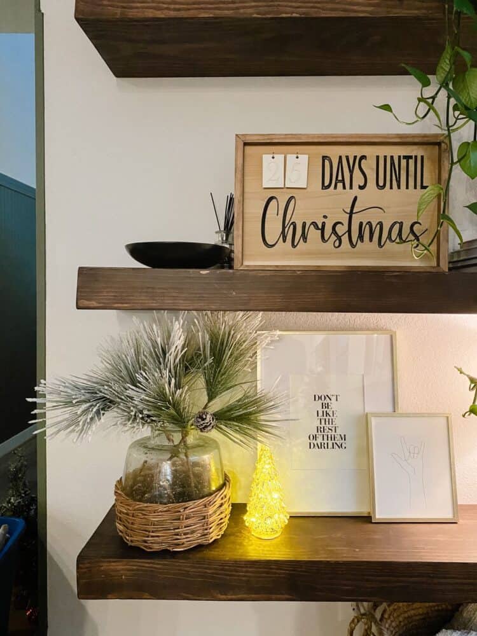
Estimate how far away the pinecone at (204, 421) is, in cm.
75.0
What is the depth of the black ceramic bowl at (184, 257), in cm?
76.5
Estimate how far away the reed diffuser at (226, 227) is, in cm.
86.4
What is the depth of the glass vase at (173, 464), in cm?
77.9
